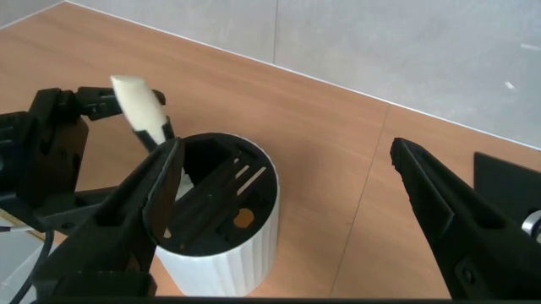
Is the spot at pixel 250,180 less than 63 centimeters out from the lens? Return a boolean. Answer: true
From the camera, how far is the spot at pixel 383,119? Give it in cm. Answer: ~63.9 centimeters
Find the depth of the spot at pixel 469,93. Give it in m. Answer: ~0.551 meters
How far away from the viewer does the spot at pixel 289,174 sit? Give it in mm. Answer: ~538 millimeters
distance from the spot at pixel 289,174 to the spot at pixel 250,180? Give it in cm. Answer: ~23.4 centimeters
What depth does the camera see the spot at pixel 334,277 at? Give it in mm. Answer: ~417 millimeters
